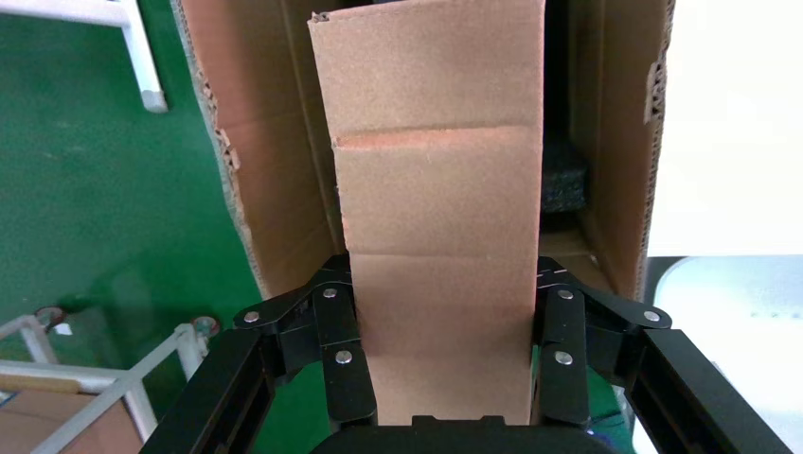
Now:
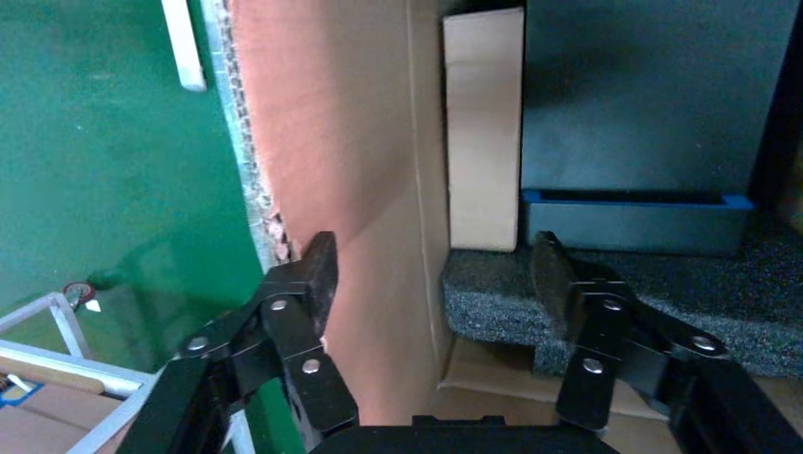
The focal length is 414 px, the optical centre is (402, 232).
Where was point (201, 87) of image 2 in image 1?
[162, 108]
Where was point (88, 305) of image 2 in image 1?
[58, 329]
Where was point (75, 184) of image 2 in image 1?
[44, 210]
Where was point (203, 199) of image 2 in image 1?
[168, 211]
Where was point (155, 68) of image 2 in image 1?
[120, 96]
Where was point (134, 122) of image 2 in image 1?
[102, 146]
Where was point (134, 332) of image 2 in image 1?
[106, 353]
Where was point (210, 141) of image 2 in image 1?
[172, 157]
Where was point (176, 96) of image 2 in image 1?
[140, 119]
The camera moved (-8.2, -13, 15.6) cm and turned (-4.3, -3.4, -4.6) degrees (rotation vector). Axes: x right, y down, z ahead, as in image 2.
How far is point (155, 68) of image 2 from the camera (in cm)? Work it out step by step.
Same point in image 1: (120, 96)
Lens distortion: small
Corrected for the turn = (120, 96) rotated by (4.3, 3.4, 4.6) degrees = (160, 45)
Shift in y = 45 − 68 = -23 px
Pixels from centre = 45 − 232 = -187 px
Depth = (focal length × move down − pixels from centre × move ahead) ÷ shift = (414 × (-13) − (-187) × 15.6) ÷ (-23) = (-5382 − (-2917.2)) ÷ (-23) = -2464.8 ÷ (-23) = 107.2 cm
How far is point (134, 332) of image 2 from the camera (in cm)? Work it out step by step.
Same point in image 1: (106, 353)
Lens distortion: small
Corrected for the turn = (106, 353) rotated by (4.3, 3.4, 4.6) degrees = (139, 294)
Shift in y = 294 − 332 = -38 px
Pixels from centre = 294 − 232 = 62 px
Depth = (focal length × move down − pixels from centre × move ahead) ÷ shift = (414 × (-13) − 62 × 15.6) ÷ (-38) = (-5382 − 967.2) ÷ (-38) = -6349.2 ÷ (-38) = 167.1 cm
